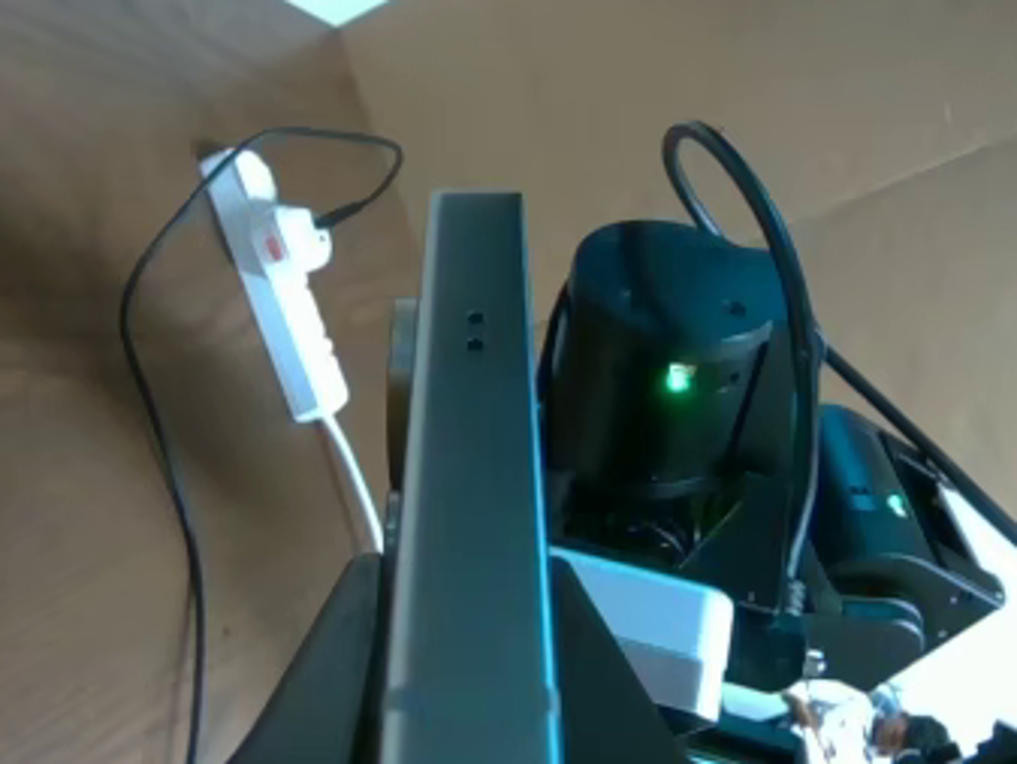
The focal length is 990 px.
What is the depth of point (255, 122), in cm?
84.7
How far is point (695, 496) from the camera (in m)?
0.27
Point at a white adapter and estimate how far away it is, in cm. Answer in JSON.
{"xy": [282, 246], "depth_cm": 69.6}
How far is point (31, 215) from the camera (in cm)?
52.3
